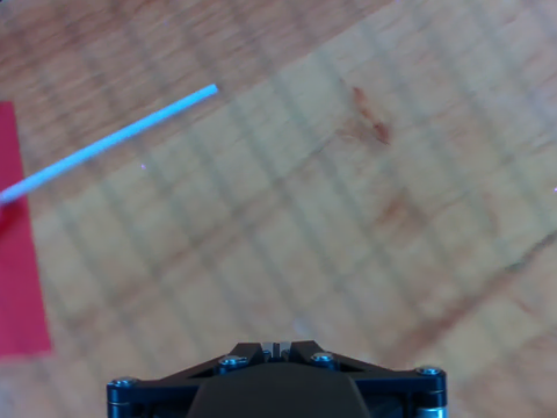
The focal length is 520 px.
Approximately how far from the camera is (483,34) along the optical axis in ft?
1.332

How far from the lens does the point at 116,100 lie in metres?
0.420

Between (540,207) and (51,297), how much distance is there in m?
0.387

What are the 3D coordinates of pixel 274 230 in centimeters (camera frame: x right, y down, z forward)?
(-0.3, 1.7, 41.0)

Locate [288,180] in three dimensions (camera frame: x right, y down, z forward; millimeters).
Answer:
(8, -22, 411)

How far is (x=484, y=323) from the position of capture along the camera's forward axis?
0.400 m

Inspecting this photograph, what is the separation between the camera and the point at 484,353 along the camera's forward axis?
0.399 m

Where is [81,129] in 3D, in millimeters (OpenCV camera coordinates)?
(-157, -63, 421)

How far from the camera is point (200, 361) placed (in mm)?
410

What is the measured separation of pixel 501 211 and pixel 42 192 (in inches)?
14.18

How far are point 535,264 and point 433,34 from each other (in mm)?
193

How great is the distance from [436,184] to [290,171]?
113mm

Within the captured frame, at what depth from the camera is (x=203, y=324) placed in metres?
0.411

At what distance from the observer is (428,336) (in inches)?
15.81

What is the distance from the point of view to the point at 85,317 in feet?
1.364

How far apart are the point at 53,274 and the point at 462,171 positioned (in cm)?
33.0

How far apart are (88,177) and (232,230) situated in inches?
4.83

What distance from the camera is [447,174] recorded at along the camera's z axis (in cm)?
40.4
